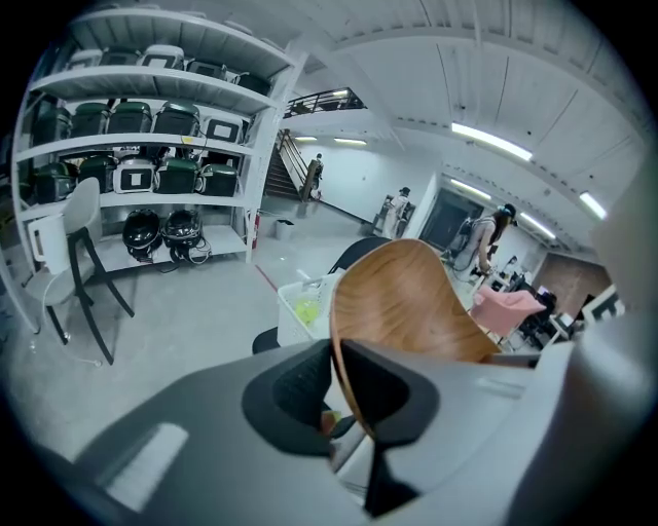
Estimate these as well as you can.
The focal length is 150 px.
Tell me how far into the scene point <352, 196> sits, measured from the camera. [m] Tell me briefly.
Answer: Approximately 4.73 metres.
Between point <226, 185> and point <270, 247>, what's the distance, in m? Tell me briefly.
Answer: ~0.98 metres
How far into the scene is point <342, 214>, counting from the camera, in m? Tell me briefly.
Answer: I'd estimate 4.88 metres.
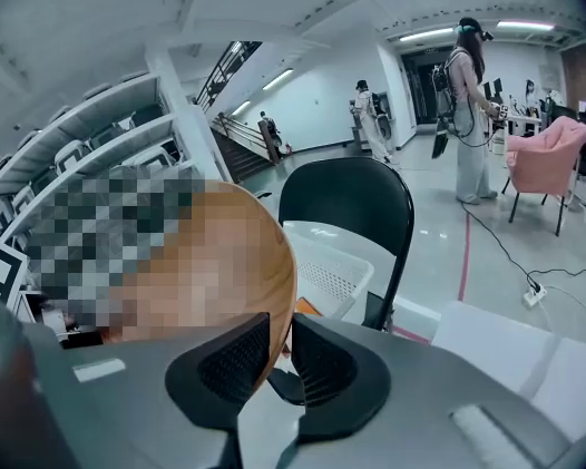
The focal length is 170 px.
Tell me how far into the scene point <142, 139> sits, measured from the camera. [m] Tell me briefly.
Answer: Approximately 1.01 metres.
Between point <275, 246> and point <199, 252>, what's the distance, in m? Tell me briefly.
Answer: ~0.10 metres
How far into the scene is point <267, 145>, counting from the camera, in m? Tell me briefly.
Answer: I'd estimate 4.13 metres.
